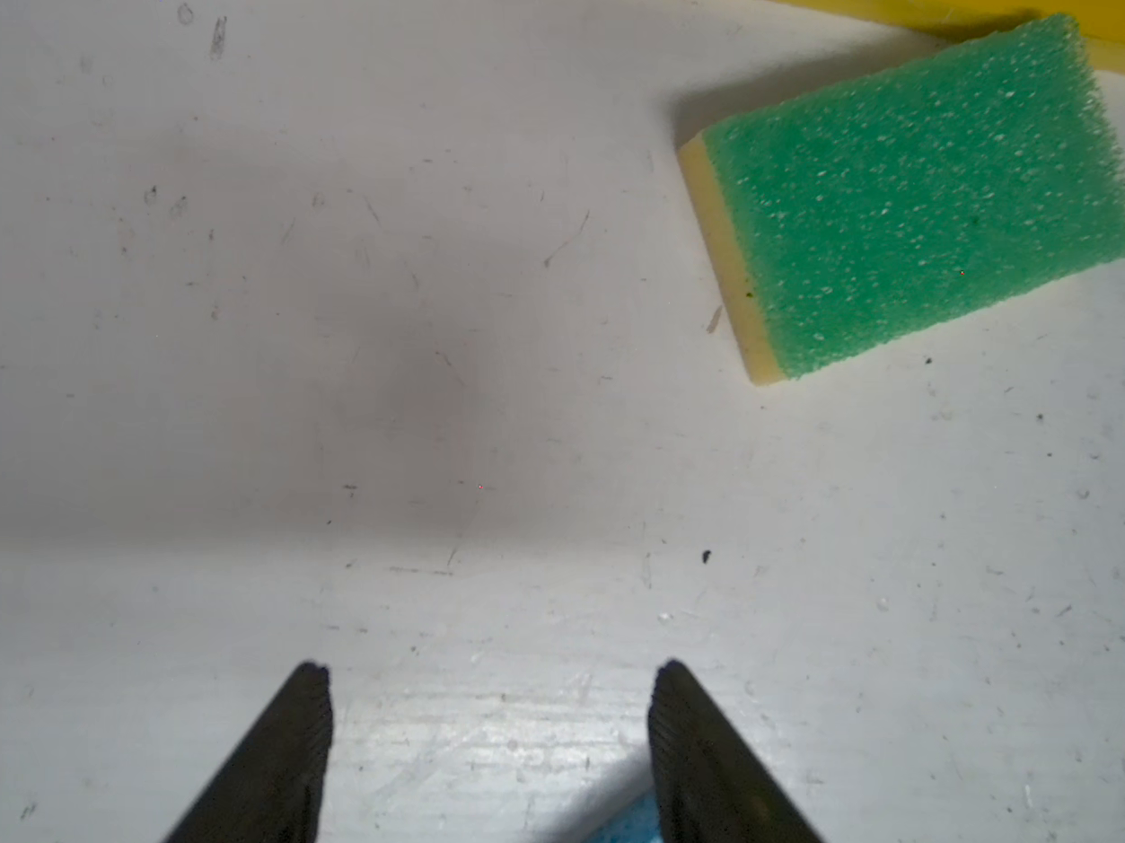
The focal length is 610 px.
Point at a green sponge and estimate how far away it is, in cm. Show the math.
Position in the image: (924, 201)
Edges: (712, 266), (1109, 124)
Span in the image = √((1109 − 712)² + (266 − 124)²) = 422 px
Physical span ≈ 11.7 cm
Distance = focal length × physical span / span in the image = 610 × 11.7 / 422 = 16.9 cm
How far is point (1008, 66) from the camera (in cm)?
16.8
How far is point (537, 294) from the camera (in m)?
0.172
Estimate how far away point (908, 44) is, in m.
0.189
